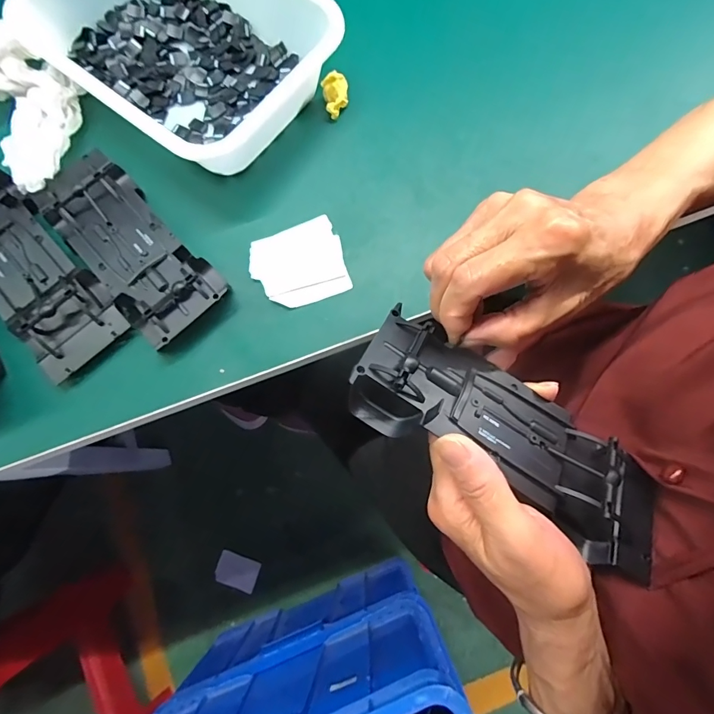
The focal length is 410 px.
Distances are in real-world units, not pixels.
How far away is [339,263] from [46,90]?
0.309m

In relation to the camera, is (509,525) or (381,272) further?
(381,272)

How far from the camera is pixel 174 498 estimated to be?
0.977 metres

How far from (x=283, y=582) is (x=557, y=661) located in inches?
34.55

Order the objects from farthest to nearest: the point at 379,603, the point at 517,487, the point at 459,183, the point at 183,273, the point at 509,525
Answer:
the point at 379,603 → the point at 459,183 → the point at 183,273 → the point at 517,487 → the point at 509,525

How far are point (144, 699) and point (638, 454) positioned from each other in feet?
3.497

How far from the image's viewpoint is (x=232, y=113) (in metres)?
0.381

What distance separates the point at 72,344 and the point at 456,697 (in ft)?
1.633

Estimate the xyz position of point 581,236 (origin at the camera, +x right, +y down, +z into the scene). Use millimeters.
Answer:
(111, -60, 204)

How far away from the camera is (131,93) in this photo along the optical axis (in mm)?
377

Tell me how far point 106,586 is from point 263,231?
3.179 feet

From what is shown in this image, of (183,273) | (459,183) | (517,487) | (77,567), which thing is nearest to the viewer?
(517,487)

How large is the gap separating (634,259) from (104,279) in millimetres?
374

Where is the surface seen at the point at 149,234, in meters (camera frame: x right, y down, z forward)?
(-0.172, -0.101, 0.340)

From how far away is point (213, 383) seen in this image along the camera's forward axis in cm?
33.3

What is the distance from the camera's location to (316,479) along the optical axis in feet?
3.308

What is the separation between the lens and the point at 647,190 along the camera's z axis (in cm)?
25.1

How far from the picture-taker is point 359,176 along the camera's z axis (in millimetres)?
371

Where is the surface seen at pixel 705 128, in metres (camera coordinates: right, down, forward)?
(0.235, -0.153, 0.277)

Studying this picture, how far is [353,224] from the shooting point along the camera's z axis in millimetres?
362

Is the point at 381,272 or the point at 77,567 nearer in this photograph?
the point at 381,272

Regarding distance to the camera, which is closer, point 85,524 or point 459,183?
point 459,183

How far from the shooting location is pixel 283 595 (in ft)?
3.158
